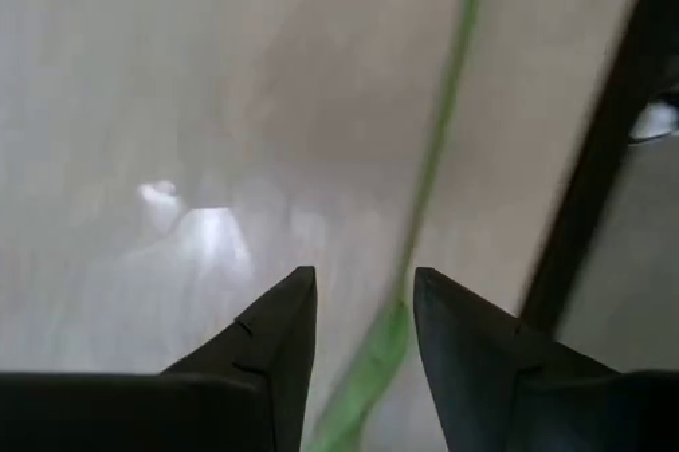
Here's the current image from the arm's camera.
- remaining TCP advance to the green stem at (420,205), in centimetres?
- About 6.5 cm, forward only.
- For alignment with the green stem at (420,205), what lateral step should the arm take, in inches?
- My estimate is 1.0 in to the right.
